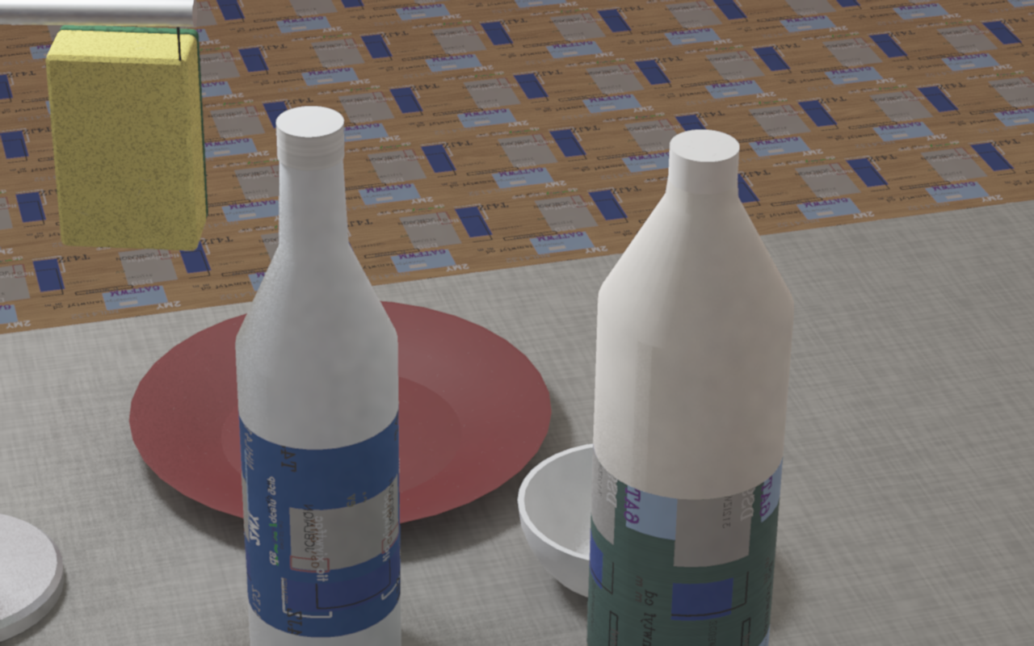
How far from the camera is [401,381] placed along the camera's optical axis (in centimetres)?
156.3

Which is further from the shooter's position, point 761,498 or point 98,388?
point 98,388

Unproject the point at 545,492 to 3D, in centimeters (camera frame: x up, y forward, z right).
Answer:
(-9.0, 141.8, 1.5)

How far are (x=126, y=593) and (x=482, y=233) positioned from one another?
2.067 meters

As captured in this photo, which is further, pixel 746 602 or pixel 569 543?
pixel 569 543

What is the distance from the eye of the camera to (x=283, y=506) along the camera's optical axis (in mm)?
1260

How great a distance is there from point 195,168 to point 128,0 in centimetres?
9.2

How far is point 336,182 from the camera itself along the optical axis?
120.0 cm

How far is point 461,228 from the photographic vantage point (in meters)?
3.445

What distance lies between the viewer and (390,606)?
131.2 cm

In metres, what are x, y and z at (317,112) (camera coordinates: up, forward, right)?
(0.095, 1.201, -0.090)

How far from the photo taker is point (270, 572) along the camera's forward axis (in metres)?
1.286

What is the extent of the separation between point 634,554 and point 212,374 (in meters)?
0.407

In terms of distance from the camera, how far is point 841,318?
1.638m

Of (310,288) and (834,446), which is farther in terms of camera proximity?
(834,446)

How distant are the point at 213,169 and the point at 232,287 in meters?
0.314

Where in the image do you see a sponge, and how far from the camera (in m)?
(128, 136), 1.244 m

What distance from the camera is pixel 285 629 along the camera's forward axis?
1.298 m
